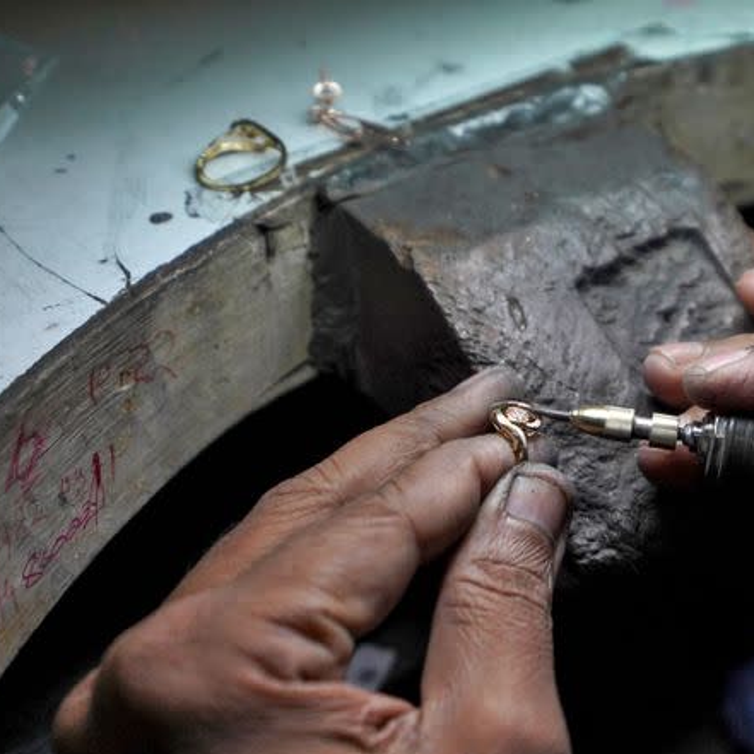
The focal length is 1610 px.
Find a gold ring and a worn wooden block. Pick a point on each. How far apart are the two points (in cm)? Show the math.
Gold ring: at (241, 146), depth ≈ 35.6 cm
Worn wooden block: at (539, 291), depth ≈ 32.5 cm
Offset in the image plane ≈ 7.5 cm
Depth offset = 35.6 - 32.5 = 3.1 cm
Straight-line distance = √(offset in the image plane² + depth offset²) = √(7.5² + 3.1²) = 8.1 cm
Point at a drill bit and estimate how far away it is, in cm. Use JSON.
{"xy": [607, 423], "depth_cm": 29.0}
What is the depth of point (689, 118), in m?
0.406
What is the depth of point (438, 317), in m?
0.316
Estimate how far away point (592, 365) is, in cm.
32.0
